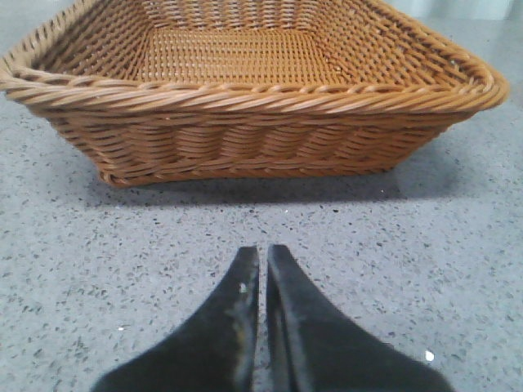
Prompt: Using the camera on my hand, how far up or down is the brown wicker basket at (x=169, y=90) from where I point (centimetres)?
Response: up by 4.8

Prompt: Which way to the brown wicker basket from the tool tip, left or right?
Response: left

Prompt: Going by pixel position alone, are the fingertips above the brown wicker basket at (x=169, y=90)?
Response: no

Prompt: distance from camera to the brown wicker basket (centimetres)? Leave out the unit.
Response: 16.6

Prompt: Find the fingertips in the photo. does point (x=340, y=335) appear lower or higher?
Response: lower

